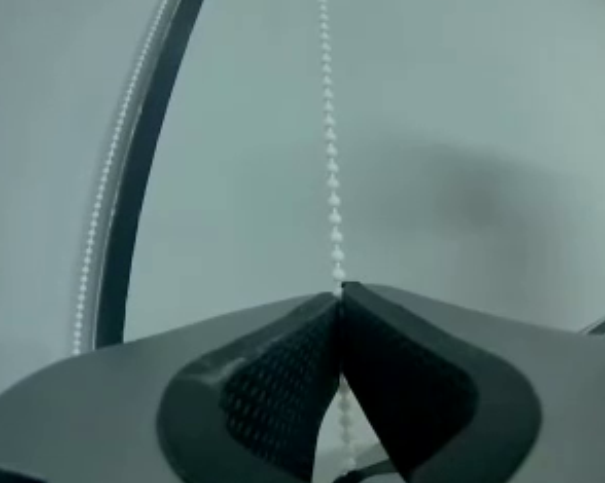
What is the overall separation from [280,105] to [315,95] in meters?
0.035

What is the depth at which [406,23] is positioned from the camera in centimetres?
27.8

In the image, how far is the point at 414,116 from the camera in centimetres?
27.4

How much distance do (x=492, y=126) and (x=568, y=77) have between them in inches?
9.70

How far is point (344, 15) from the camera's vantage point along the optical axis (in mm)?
263

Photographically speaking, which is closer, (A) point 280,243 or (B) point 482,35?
(A) point 280,243

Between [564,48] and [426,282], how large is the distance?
492mm

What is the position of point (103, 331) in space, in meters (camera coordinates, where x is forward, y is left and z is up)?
(0.213, 0.139, -0.071)

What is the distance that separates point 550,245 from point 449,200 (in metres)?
0.157

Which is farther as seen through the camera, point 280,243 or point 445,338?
point 280,243

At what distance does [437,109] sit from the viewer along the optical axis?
281 millimetres

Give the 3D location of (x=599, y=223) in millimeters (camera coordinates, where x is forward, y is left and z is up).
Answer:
(332, -412, -6)

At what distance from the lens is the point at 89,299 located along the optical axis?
0.207 meters

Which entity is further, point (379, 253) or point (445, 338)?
point (379, 253)

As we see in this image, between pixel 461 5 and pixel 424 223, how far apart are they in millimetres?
315

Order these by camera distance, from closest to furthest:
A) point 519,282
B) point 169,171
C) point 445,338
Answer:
point 445,338 < point 169,171 < point 519,282

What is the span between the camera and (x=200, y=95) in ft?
0.769

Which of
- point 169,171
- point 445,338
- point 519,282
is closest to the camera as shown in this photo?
point 445,338

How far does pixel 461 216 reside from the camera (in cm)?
28.1

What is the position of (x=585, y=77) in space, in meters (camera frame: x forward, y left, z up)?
(0.354, -0.494, 0.248)

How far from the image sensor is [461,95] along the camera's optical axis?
288 millimetres

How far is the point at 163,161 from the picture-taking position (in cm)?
22.9

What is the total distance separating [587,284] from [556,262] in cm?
7.5
